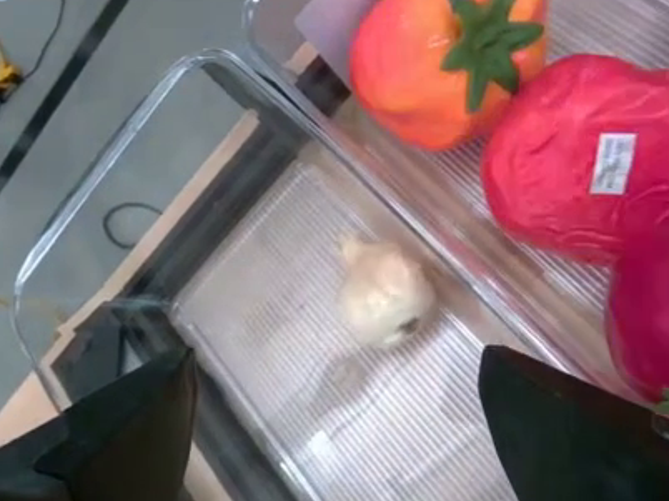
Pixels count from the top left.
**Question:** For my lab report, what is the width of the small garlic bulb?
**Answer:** 4 cm

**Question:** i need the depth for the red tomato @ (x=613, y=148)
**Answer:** 18 cm

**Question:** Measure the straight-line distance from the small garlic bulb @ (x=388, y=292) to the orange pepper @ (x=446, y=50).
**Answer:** 10 cm

